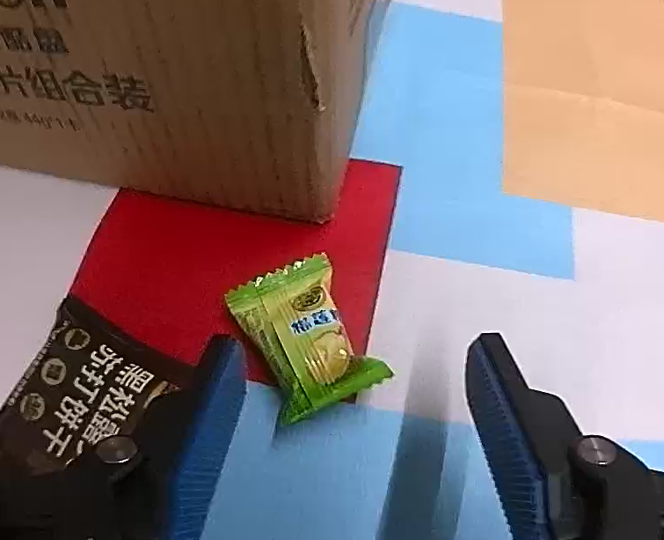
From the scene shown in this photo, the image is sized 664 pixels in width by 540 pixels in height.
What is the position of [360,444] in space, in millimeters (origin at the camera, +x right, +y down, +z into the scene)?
(7, 45, 136)

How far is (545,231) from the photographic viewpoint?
0.17 metres

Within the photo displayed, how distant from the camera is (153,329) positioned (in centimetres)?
15.3

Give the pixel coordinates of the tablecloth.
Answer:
(656, 281)

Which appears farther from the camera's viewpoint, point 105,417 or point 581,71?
point 581,71

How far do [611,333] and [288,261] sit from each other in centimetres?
10.1

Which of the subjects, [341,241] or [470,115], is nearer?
[341,241]

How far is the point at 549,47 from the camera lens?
0.712 ft

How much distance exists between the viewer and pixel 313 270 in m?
0.15

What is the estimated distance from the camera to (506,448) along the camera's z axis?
0.09m

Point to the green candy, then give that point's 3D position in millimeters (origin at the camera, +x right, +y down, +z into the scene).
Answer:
[309,343], at (-6, 18, 134)

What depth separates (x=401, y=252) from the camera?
0.17 metres

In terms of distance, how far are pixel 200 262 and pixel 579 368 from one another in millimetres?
117

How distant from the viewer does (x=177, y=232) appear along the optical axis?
169mm

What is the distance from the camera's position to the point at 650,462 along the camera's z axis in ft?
0.42

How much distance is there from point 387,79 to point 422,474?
0.15 m

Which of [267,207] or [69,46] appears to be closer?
[69,46]

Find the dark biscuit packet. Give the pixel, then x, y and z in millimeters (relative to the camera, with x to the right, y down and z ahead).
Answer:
(93, 387), at (-61, 31, 128)

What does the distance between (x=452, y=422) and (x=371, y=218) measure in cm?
6.9

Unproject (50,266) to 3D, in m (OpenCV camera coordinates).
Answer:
(-0.093, 0.001, 0.163)
